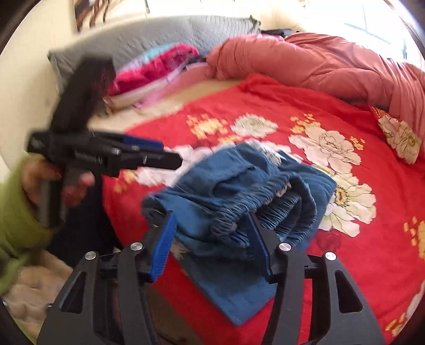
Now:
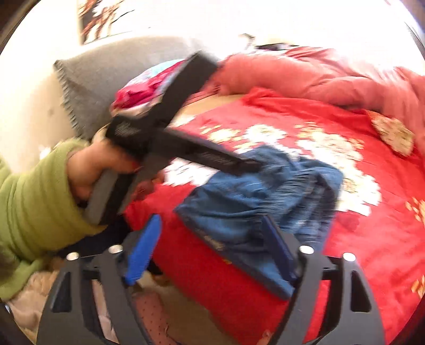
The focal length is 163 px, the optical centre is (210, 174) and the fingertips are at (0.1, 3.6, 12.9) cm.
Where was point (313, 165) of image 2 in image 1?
[293, 170]
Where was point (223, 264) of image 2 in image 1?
[181, 274]
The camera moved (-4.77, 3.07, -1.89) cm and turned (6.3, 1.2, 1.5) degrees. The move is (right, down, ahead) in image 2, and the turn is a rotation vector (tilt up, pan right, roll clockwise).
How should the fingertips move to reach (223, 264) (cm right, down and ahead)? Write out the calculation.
In image 1: (181, 274)
Lens distortion: too large to triangulate
Estimated depth: about 16.0 cm
Right of the camera: about 1.4 cm
Down from the camera: about 10.0 cm
Offset = (right, down, depth) - fingertips = (1.4, 10.0, 16.0) - (0.1, 3.6, 12.9) = (1.3, 6.4, 3.1) cm
Between the fingers? no
